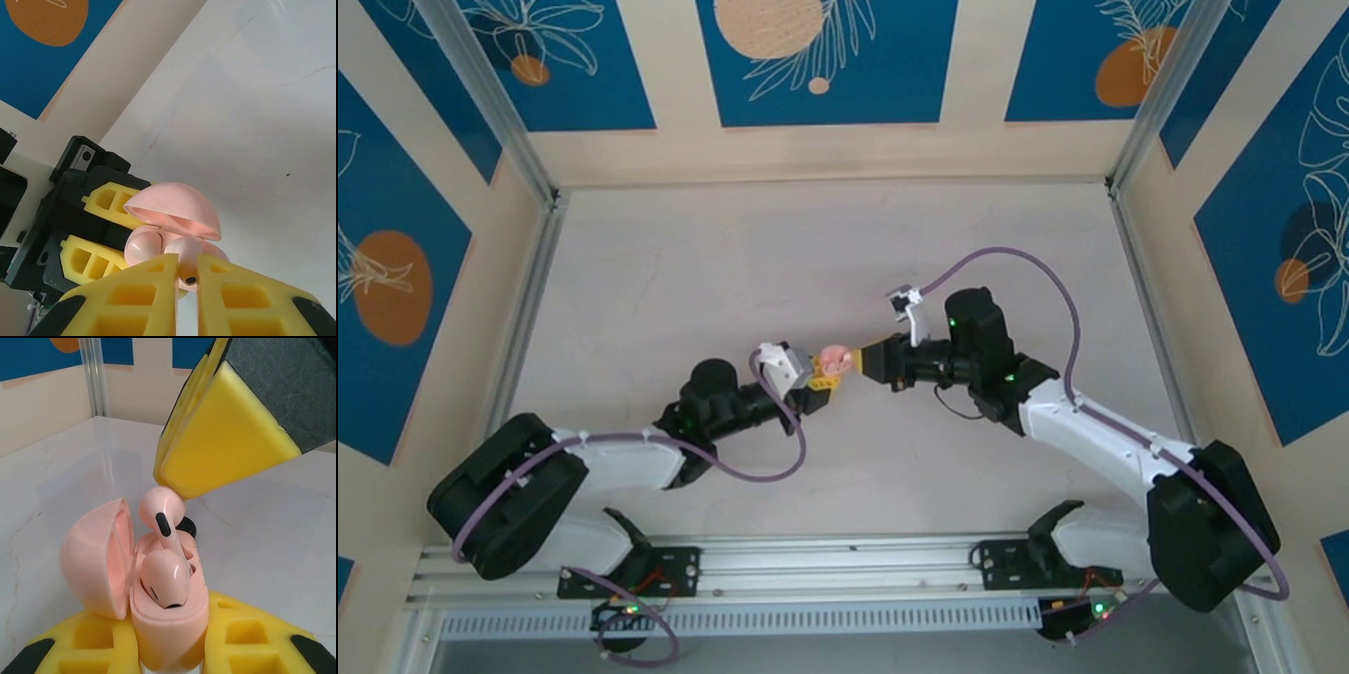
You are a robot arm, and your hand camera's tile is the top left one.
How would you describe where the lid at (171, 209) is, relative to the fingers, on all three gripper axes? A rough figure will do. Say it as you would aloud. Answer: Left: six millimetres, then up: eleven millimetres, then forward: nineteen millimetres.
